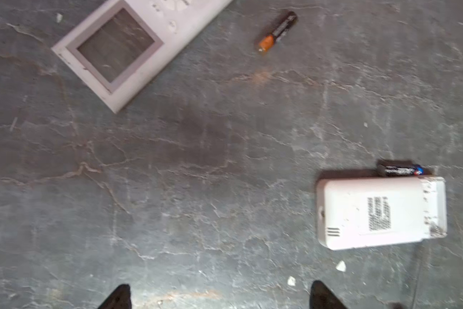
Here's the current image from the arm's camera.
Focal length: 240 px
**To crop the dark battery seen at 400,169 out of this picture while leaving the copper-tipped battery seen at 278,31 in, which edge, left or right, should the crop come from?
A. left
B. right**
B. right

**After the face-down remote seen at 373,213 and the copper-tipped battery seen at 278,31 trade places, the copper-tipped battery seen at 278,31 ends up on which side of where it started in the image, right or left?
A. left
B. right**
B. right

**Should an alarm that triggers when the dark battery seen at 400,169 is right of the gripper in the camera view stay silent?
A. no
B. yes**
A. no

